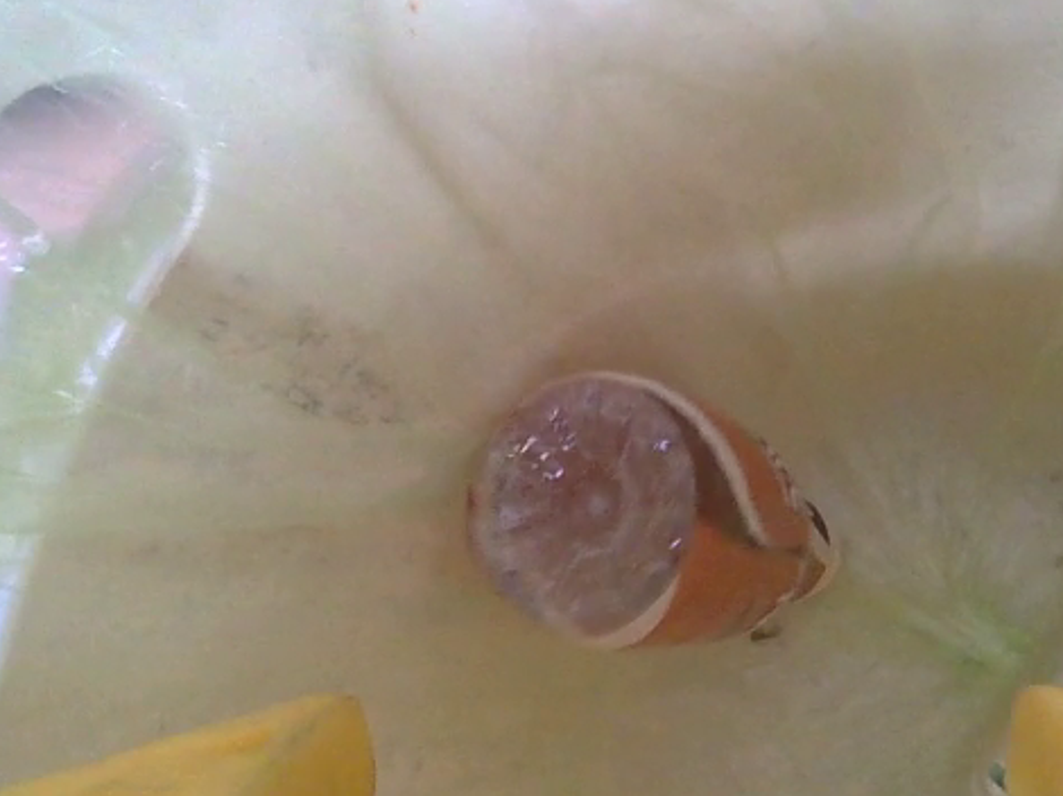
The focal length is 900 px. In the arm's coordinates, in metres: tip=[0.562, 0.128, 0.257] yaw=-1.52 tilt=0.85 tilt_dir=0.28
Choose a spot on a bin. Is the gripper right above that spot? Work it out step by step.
Bin: pixel (625, 127)
Where the gripper would land: (858, 735)
Gap right in the picture ≈ -0.017 m
Gap up in the picture ≈ 0.104 m
Picture right, in the arm's axes = (cos(yaw), sin(yaw)) = (cos(-1.52), sin(-1.52)) = (0.051, -0.999)
Picture up, in the arm's axes = (-sin(yaw), cos(yaw)) = (0.999, 0.051)
Move = gap right × picture right + gap up × picture up = -0.017 × (0.051, -0.999) + 0.104 × (0.999, 0.051) = (0.103, 0.022) m
Target = tip + move = (0.562, 0.128) + (0.103, 0.022) = (0.665, 0.150) m
Distance to move = √(0.103² + 0.022²) = 0.105 m
Lined up (within 0.02 m)? 0.105 ≥ 0.02, so no
